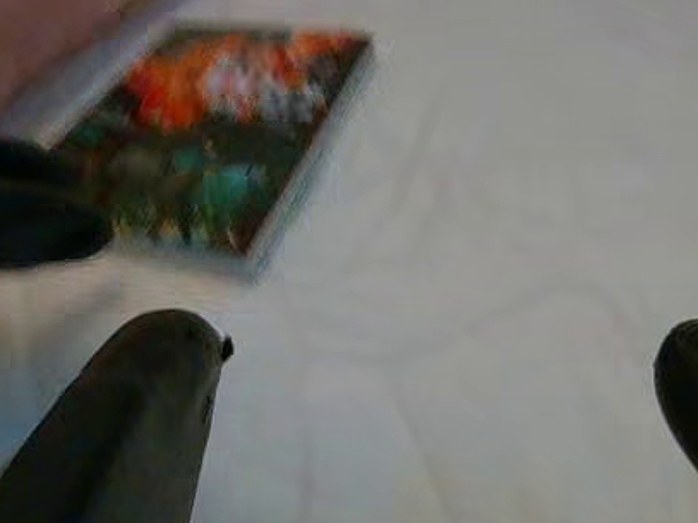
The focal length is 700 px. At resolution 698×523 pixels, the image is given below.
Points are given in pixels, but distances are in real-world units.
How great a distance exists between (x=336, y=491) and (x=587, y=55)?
31.3cm

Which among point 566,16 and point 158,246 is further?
point 566,16

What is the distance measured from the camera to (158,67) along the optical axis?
434 mm

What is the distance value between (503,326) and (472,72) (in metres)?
0.198

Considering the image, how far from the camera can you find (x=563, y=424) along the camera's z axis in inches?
9.87

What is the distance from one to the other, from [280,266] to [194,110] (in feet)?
0.418

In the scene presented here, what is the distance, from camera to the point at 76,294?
32.4 centimetres

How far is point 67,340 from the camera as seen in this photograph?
0.311m

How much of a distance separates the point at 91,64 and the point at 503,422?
35.1 centimetres

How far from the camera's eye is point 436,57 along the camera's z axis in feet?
1.435

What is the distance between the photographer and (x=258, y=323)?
0.299 meters

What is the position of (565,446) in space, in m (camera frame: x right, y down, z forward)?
(0.078, 0.067, 0.246)

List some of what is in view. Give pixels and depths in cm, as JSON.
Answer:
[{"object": "book", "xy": [223, 131], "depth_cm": 37.9}]

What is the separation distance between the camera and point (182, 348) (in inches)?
3.57

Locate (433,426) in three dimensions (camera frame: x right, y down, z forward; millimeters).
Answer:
(31, 62, 259)

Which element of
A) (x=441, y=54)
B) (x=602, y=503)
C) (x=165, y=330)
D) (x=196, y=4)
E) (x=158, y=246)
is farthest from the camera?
(x=196, y=4)

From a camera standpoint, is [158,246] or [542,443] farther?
[158,246]

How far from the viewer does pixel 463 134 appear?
0.376 meters
